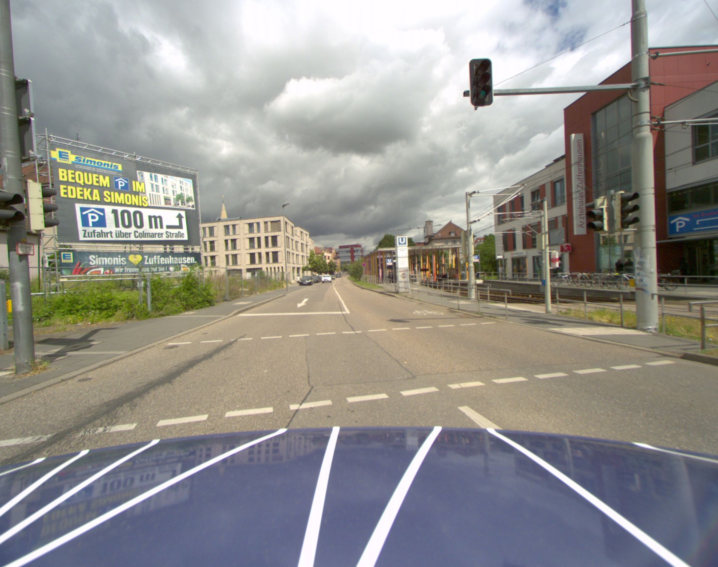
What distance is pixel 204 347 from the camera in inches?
275

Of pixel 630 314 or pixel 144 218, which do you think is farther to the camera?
pixel 144 218

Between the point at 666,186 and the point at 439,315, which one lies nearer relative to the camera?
the point at 439,315

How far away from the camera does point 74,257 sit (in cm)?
1173

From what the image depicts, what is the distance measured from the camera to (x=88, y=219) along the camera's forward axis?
39.1 feet

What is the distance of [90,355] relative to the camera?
6169 mm

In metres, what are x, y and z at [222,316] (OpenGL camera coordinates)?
(-5.50, -1.30, -11.65)

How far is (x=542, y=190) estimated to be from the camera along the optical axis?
35.3 m

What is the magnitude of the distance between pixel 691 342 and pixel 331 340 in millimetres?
7880

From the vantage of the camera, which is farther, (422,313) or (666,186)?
(666,186)

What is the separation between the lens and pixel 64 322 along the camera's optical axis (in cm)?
969

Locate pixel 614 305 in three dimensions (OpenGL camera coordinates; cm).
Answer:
(1135, -95, -1446)

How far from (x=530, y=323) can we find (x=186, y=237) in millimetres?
16089

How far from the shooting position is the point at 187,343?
7464 millimetres

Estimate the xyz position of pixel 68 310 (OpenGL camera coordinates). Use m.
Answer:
(-10.64, -1.00, -10.21)

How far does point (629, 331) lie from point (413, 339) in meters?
5.64

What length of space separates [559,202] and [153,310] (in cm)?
3734

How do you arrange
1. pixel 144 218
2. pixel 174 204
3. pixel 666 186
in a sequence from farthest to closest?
pixel 666 186, pixel 174 204, pixel 144 218

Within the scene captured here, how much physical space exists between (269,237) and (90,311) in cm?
5540

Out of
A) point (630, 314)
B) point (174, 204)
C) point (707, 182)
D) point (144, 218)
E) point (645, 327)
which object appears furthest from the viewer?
point (707, 182)

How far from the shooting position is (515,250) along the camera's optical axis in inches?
1635

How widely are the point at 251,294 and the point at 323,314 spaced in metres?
12.1

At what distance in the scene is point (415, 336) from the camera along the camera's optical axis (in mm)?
8057
